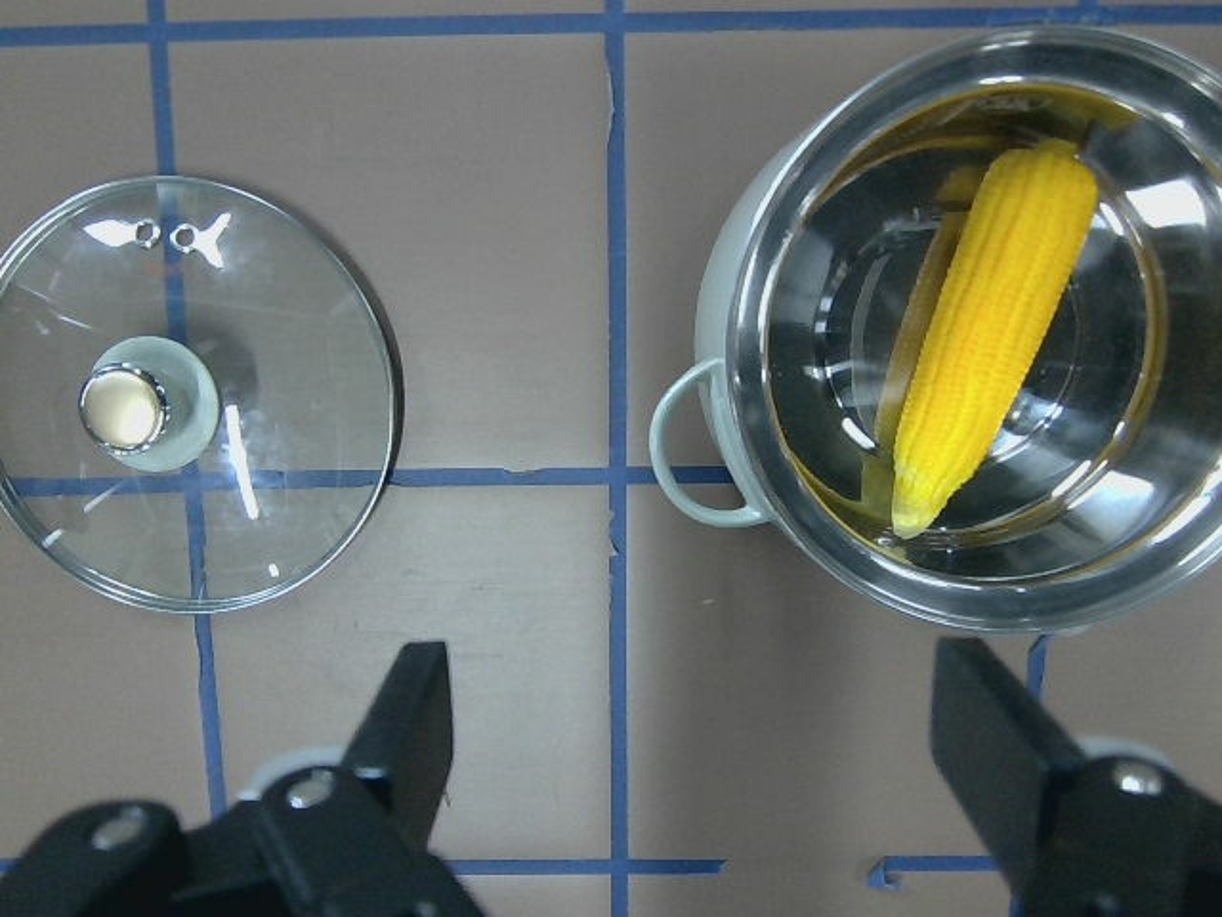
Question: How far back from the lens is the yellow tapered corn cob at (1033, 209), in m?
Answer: 0.375 m

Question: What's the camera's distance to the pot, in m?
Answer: 0.408 m

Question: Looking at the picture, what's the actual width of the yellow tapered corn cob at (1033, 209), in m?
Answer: 0.046 m

